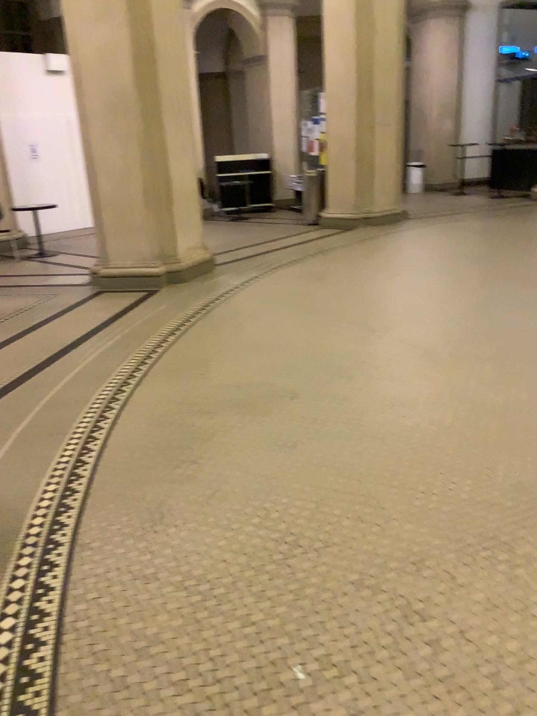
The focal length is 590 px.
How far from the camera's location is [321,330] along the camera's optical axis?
4.54 meters

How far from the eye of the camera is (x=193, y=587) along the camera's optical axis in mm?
1962

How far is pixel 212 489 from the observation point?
2531 millimetres

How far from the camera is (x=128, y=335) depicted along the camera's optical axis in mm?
4664

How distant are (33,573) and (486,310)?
155 inches

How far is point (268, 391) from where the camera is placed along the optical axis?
11.5ft

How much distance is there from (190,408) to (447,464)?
4.69 feet

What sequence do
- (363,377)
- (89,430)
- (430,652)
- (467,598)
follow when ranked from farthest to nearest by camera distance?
(363,377) → (89,430) → (467,598) → (430,652)

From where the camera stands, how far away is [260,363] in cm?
394

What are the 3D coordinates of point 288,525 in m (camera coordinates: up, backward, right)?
(-0.67, -2.26, 0.08)

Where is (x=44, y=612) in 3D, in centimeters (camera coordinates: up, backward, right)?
(-84, -190, -71)

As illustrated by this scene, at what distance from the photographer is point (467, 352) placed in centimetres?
394

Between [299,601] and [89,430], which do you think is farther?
[89,430]

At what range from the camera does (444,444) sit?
2.78 m

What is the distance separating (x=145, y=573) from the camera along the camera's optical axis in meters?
2.04

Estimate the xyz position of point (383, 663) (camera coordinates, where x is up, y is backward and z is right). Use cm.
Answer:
(-87, -164, 32)

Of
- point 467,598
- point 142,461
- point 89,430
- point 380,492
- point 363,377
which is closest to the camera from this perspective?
point 467,598

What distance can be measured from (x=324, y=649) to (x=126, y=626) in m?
0.61

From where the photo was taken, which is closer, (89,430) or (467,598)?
(467,598)

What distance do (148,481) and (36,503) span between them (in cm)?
47

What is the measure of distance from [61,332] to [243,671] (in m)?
3.69

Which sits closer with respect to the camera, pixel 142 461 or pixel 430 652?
pixel 430 652

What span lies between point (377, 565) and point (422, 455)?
0.79 meters
